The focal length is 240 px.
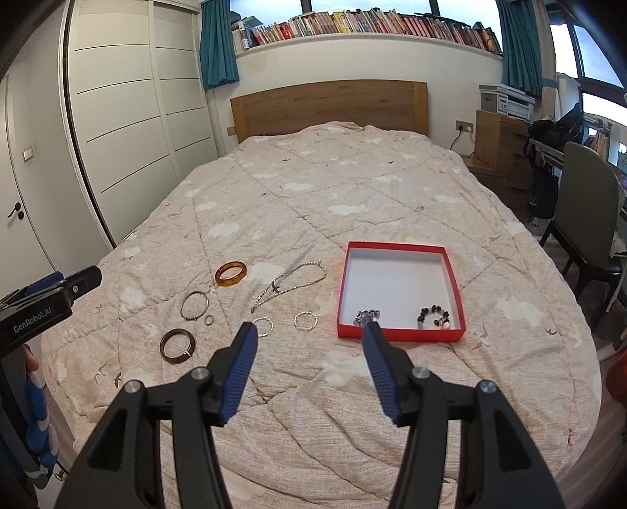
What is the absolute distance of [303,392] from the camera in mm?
299

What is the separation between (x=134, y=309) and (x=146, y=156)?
1.197m

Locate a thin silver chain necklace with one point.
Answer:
(292, 283)

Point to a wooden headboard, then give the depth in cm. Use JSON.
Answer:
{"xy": [329, 104], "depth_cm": 153.8}

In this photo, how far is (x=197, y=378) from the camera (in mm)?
69

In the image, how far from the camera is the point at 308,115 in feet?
5.296

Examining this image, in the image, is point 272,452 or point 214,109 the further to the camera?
point 214,109

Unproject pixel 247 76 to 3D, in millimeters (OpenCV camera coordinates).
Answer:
(-518, -1560, 1508)

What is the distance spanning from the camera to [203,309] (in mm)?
444

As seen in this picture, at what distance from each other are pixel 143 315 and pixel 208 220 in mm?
411

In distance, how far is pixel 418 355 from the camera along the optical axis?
1.030 feet

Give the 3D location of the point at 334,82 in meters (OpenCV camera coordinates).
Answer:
(0.186, -1.367, 1.422)

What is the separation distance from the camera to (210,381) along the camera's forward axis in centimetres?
7.0

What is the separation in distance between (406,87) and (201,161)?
1.738m

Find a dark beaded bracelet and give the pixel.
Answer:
(435, 315)

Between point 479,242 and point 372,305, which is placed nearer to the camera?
point 372,305

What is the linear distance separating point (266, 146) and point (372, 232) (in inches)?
47.01

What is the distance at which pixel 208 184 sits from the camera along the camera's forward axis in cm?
105.7

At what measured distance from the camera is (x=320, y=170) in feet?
3.360

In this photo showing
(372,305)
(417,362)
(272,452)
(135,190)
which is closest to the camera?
(272,452)
